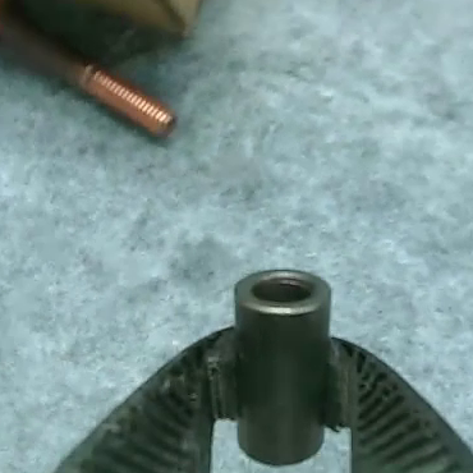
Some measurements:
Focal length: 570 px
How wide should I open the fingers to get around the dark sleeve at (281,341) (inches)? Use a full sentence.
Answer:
From the image, the width of the dark sleeve at (281,341) is estimated at 0.7 inches.
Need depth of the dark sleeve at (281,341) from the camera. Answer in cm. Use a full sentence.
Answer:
From the lens, the dark sleeve at (281,341) is about 10.5 centimetres away.
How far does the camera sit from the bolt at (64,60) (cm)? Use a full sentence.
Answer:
The bolt at (64,60) appears at a camera distance of 17.9 centimetres.
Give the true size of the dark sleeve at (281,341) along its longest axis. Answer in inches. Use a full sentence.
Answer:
Based on the photo, the length of the dark sleeve at (281,341) is estimated at 1.5 inches.
